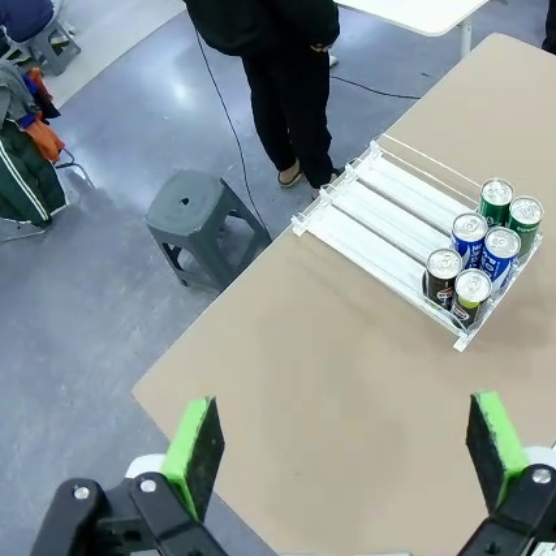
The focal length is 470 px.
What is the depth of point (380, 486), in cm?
63.0
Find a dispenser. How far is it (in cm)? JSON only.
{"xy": [363, 208], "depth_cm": 86.7}
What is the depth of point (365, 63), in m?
2.404
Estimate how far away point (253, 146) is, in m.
2.228
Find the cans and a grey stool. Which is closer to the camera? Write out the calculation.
Cans: at (490, 251), depth ≈ 63.4 cm
Grey stool: at (198, 215), depth ≈ 152.2 cm
Depths: 63.4 < 152.2
Closer: cans
